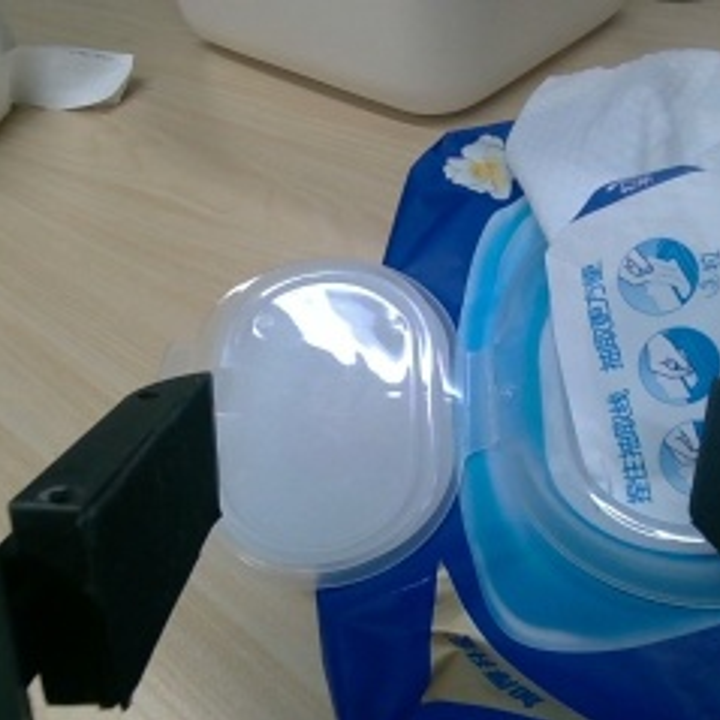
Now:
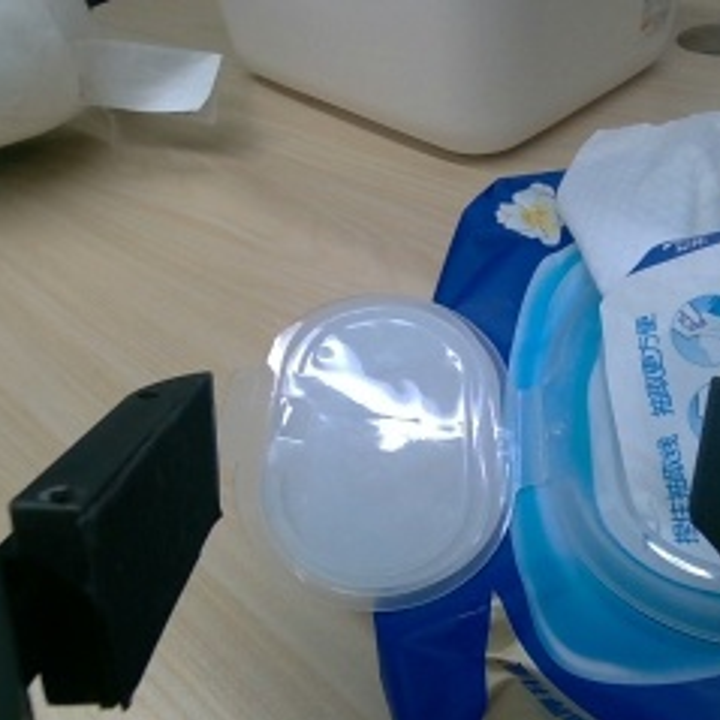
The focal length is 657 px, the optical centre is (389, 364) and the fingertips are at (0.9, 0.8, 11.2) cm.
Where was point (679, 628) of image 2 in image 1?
[632, 591]
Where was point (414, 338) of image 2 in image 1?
[360, 303]
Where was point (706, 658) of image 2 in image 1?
[659, 621]
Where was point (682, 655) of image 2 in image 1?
[635, 619]
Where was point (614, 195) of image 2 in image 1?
[564, 142]
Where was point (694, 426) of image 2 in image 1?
[645, 381]
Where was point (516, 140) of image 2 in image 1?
[476, 98]
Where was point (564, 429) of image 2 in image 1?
[515, 390]
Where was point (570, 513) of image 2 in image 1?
[521, 477]
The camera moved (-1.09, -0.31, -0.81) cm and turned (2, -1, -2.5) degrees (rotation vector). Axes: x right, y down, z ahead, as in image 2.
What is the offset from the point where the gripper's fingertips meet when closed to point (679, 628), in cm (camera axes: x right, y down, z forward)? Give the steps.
In image 1: (632, 591)
Lens distortion: small
Corrected for the turn = (632, 591) rotated by (-2, 1, 2.5) degrees = (638, 629)
Disparity in x = 638 - 679 = -41 px
Pixels from centre = 638 - 389 = 249 px
Depth = (focal length · move right - pixels from centre · move ahead) / disparity = (657 · (-1.09) - 249 · (-0.81)) / (-41) = (-716.13 - (-201.69)) / (-41) = -514.44 / (-41) = 12.5 cm
Right of the camera = (x - centre x) · depth / focal length = (679 - 389) · 12.5 / 657 = 5.5 cm
Down from the camera = (y - centre y) · depth / focal length = (628 - 364) · 12.5 / 657 = 5.0 cm
From the fingertips = (right, down, depth) - fingertips = (5.5, 5.0, 12.5) - (0.9, 0.8, 11.2) = (4.6, 4.2, 1.3) cm
Between the fingers? no
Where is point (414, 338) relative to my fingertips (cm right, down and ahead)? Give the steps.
In image 1: (360, 303)
Lens distortion: small
Corrected for the turn = (360, 303) rotated by (-2, 1, 2.5) degrees = (374, 325)
Disparity in x = 374 - 414 = -40 px
Pixels from centre = 374 - 389 = -15 px
Depth = (focal length · move right - pixels from centre · move ahead) / disparity = (657 · (-1.09) - (-15) · (-0.81)) / (-40) = (-716.13 - 12.15) / (-40) = -728.28 / (-40) = 18.2 cm
Right of the camera = (x - centre x) · depth / focal length = (414 - 389) · 18.2 / 657 = 0.7 cm
Down from the camera = (y - centre y) · depth / focal length = (338 - 364) · 18.2 / 657 = -0.7 cm
From the fingertips = (right, down, depth) - fingertips = (0.7, -0.7, 18.2) - (0.9, 0.8, 11.2) = (-0.2, -1.5, 7.0) cm
Between the fingers? no
